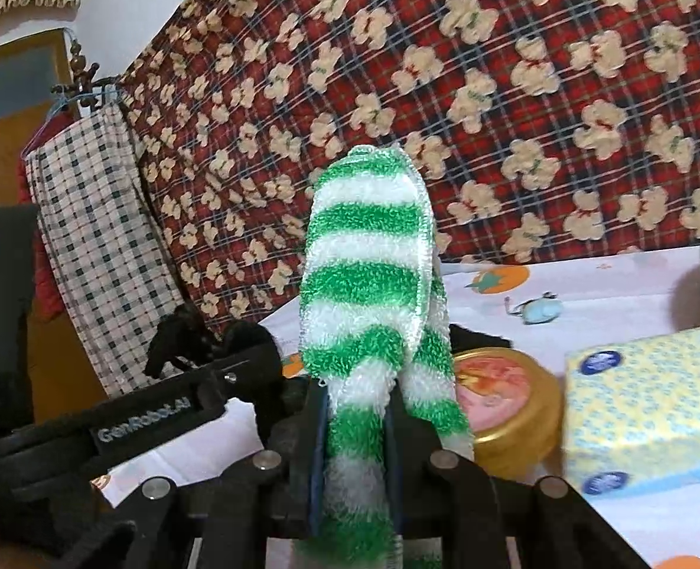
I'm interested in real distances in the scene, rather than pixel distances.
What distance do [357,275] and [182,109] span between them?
0.872 meters

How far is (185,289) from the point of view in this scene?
104.1cm

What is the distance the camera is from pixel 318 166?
60.3cm

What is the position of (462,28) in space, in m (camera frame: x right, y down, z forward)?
(0.143, -0.329, 0.363)

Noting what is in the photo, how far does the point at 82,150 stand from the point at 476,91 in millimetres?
1112

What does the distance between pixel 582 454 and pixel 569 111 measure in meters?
0.392

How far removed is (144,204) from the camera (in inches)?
37.92

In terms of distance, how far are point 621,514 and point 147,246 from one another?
3.838ft

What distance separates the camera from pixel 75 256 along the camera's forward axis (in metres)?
0.880

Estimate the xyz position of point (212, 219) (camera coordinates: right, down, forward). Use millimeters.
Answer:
(-367, -176, 917)

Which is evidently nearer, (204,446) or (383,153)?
(383,153)

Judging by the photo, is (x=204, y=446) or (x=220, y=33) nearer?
(x=204, y=446)

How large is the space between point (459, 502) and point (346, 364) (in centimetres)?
5.8

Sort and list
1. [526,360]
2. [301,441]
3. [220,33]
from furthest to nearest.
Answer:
1. [220,33]
2. [526,360]
3. [301,441]

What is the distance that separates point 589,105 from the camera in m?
0.326

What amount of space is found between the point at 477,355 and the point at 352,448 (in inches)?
7.22

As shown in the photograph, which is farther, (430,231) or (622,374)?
(622,374)

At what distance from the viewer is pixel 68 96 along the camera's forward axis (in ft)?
2.765

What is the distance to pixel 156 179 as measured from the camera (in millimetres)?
966

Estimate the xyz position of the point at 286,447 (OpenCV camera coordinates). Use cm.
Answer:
(-1.6, 4.0, 8.1)

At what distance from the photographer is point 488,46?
0.360m

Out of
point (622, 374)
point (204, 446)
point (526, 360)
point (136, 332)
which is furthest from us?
point (136, 332)

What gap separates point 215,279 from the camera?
993 mm
